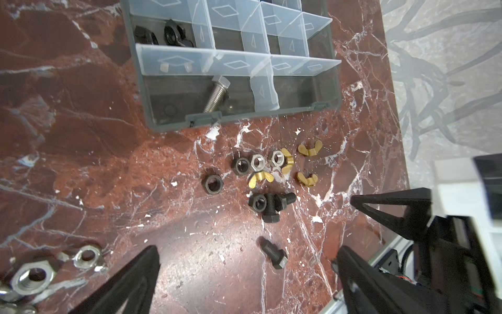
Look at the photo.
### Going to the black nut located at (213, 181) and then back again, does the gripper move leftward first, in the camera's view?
Yes.

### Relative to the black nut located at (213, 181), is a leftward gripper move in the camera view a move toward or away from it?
Toward.

